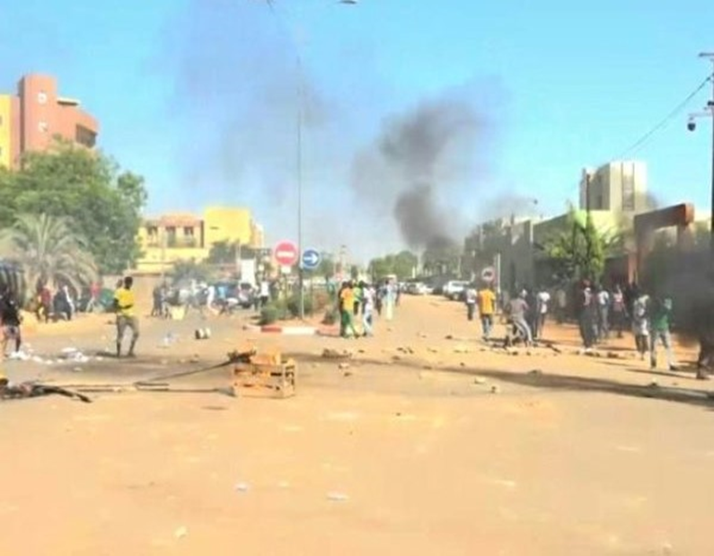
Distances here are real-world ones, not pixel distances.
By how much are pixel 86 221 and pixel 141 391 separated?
60075mm

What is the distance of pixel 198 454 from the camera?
984cm

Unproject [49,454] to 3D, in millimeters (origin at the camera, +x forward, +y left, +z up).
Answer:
(9688, 2583, -1488)

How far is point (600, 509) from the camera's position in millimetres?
7715

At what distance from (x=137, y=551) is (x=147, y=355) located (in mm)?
16649

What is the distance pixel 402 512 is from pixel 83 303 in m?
51.3

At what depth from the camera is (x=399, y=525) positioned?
7074 mm

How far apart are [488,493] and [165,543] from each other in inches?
103

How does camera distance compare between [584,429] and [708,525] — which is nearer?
[708,525]

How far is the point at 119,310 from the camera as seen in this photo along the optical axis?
21500mm

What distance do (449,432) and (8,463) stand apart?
4.33 metres

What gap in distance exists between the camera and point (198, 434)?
11117 millimetres

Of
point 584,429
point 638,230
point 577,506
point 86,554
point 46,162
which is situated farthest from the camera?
point 46,162

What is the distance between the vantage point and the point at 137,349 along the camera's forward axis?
24.6m

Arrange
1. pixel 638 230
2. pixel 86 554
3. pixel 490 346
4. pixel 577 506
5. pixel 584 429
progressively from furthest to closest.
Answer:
pixel 638 230 > pixel 490 346 > pixel 584 429 > pixel 577 506 > pixel 86 554

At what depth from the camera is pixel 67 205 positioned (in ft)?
233

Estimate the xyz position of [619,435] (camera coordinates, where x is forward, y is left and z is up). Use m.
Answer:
(11.52, -2.62, -1.57)

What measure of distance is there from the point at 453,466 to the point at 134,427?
378cm

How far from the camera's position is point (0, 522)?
274 inches

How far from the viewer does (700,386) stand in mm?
17578

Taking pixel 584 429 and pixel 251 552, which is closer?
pixel 251 552

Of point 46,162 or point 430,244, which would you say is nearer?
point 430,244

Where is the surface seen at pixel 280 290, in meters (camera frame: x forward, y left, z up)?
(59.38, 3.93, -0.65)
